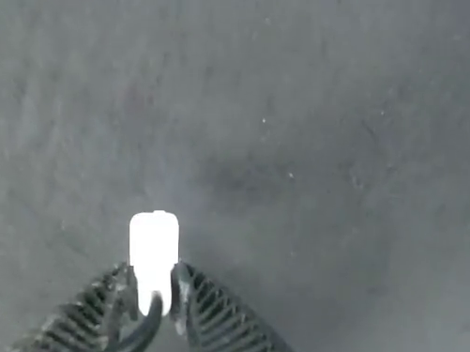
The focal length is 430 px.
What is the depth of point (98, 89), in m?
0.152
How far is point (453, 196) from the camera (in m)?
0.181
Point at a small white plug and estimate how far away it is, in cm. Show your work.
Position in the image: (154, 245)
Opposite edges: (129, 262), (176, 263)
Span in pixels = sqrt((176 - 129)^2 + (263 - 262)^2) = 47 px
Actual span: about 1.5 cm
Distance = focal length * actual span / span in pixels = 430 * 1.5 / 47 = 13.7 cm
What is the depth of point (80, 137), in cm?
15.9
